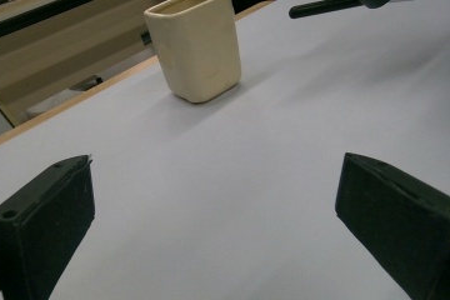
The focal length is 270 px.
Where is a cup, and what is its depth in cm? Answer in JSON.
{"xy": [190, 24], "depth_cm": 27.1}
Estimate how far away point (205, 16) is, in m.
0.28
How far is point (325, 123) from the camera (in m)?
0.25
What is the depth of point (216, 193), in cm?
22.2
